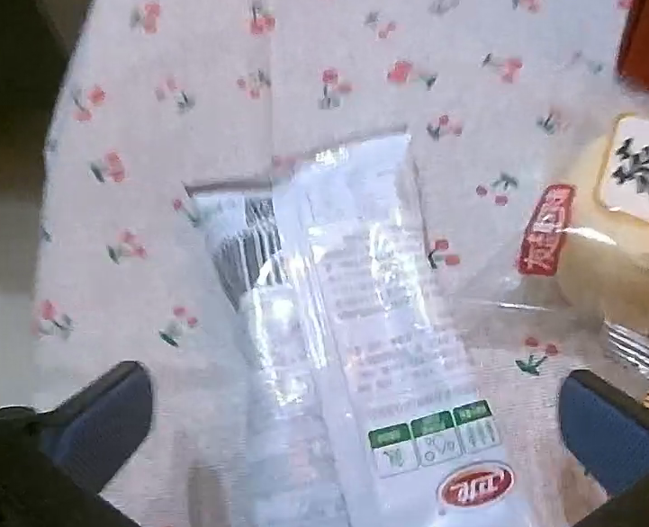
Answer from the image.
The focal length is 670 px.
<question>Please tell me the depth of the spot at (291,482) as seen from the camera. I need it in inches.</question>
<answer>~6.9 in</answer>
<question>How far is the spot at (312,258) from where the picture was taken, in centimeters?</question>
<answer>~20.4 cm</answer>
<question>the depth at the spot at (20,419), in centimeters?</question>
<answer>~9.5 cm</answer>
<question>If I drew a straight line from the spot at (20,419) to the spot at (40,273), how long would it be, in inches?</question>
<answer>~4.5 in</answer>
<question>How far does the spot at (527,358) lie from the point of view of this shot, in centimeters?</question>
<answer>~18.6 cm</answer>
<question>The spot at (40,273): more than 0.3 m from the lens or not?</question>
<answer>No</answer>
